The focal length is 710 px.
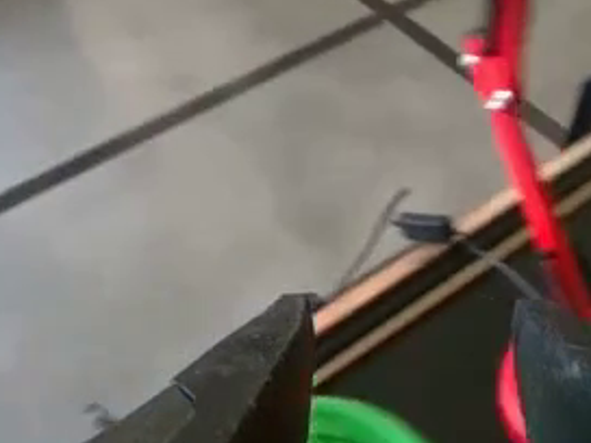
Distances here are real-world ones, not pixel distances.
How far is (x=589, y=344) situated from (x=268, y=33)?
7.761 ft

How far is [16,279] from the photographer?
1.795m

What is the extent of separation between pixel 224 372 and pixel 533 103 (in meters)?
2.077

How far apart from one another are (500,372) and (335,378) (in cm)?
13.3

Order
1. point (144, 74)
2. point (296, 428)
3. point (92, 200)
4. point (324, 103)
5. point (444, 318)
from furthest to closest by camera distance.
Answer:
point (144, 74) > point (324, 103) > point (92, 200) > point (444, 318) > point (296, 428)

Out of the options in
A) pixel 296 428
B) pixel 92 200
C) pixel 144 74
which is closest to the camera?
pixel 296 428

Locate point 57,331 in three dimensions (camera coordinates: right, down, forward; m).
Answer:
(-0.545, 0.253, 1.678)

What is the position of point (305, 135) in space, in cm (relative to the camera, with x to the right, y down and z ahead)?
(3.2, -24.5, 201.6)

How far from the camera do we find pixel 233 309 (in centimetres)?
165.9

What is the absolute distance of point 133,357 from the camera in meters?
1.609

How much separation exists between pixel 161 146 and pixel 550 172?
5.014ft

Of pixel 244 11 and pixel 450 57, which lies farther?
pixel 244 11

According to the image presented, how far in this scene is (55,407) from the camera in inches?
61.15

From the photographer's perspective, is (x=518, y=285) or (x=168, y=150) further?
(x=168, y=150)

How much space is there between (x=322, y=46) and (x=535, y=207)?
6.217 ft

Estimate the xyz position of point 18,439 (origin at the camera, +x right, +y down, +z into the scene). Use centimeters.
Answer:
(-57.1, 45.3, 151.6)

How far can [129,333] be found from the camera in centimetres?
164.9

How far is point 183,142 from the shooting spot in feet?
6.733

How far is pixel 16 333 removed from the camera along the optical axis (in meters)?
1.688

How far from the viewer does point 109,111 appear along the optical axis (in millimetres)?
2177

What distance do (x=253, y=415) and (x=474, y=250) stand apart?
585 mm

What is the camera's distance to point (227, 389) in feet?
0.240

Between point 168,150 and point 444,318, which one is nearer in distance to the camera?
point 444,318
